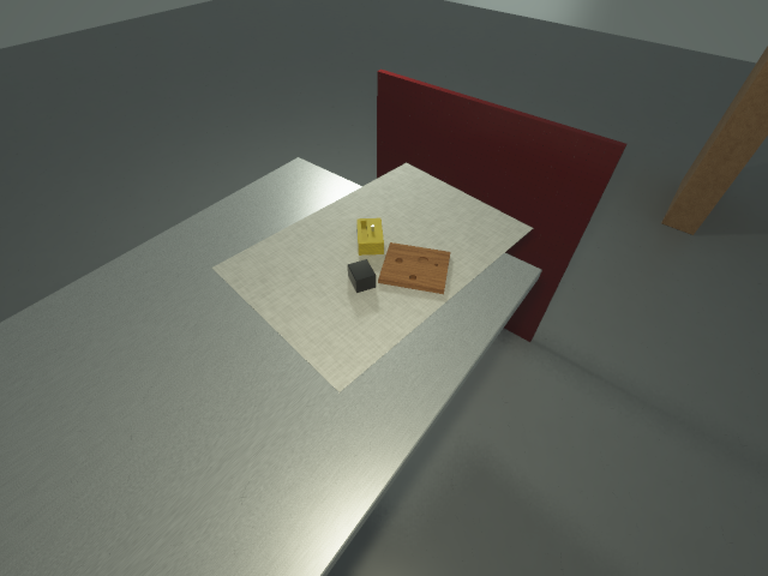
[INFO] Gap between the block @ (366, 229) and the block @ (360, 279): 0.047 m
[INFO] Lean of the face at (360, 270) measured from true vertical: 90 degrees
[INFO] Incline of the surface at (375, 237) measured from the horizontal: 3 degrees
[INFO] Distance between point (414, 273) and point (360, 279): 0.112 m
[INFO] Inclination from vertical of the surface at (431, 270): 89 degrees
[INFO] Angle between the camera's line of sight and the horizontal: 47 degrees
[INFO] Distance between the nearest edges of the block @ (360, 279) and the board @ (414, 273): 0.008 m
